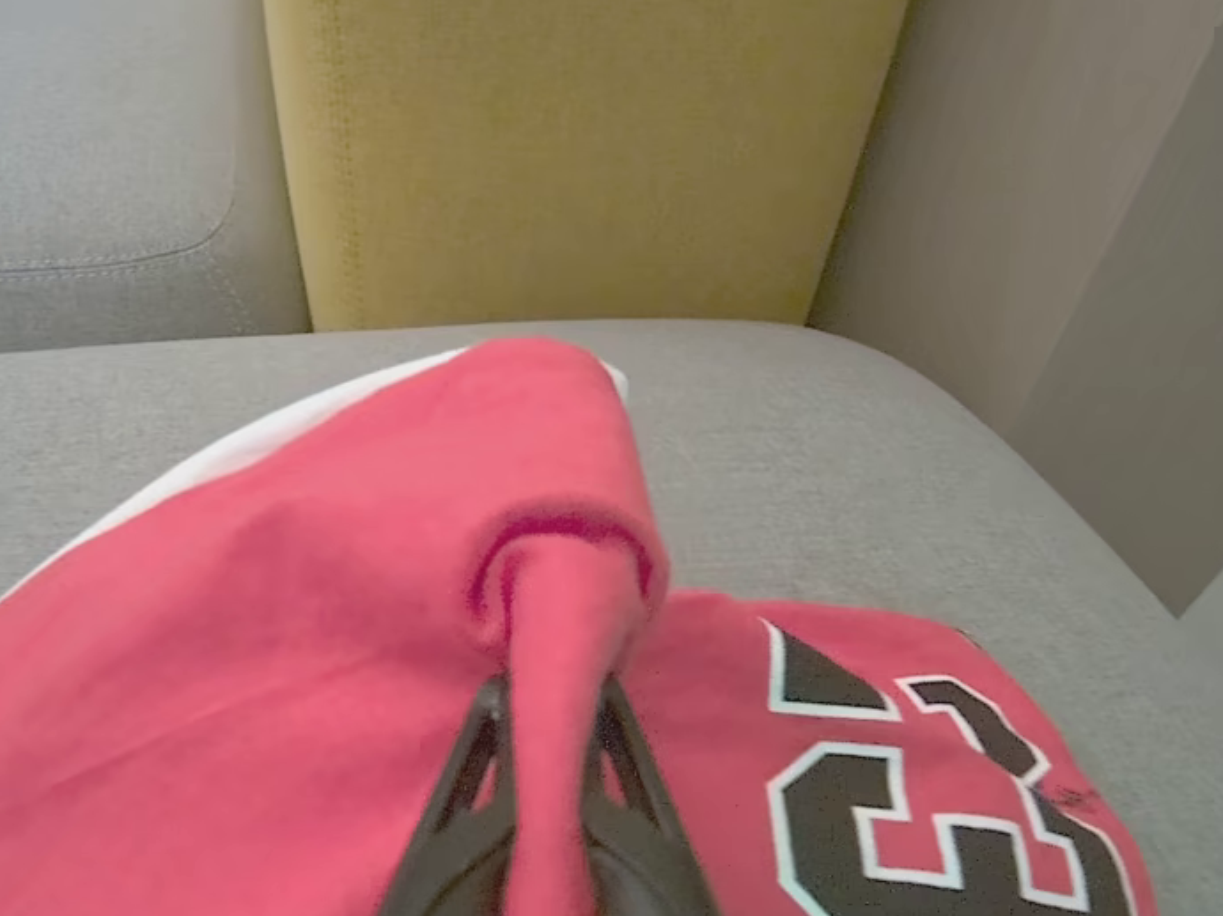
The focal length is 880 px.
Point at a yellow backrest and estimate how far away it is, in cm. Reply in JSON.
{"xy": [569, 110], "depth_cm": 41.9}
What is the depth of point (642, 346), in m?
0.40
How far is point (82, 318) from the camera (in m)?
0.49
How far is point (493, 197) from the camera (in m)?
0.45
